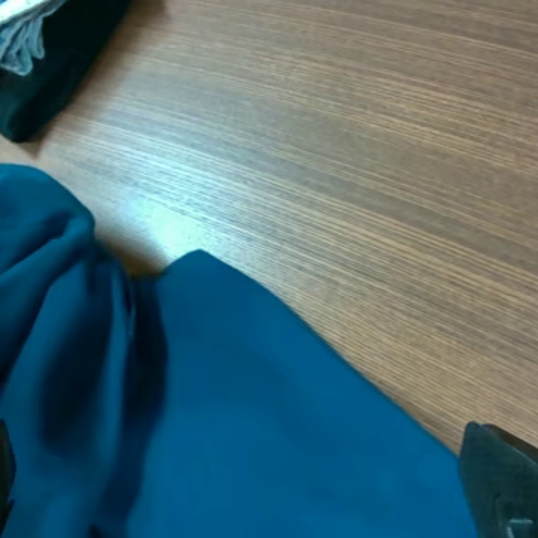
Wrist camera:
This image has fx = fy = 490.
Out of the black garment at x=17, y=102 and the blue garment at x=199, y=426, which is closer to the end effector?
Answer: the blue garment
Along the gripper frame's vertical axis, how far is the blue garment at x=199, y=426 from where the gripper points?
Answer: down 0.142 m
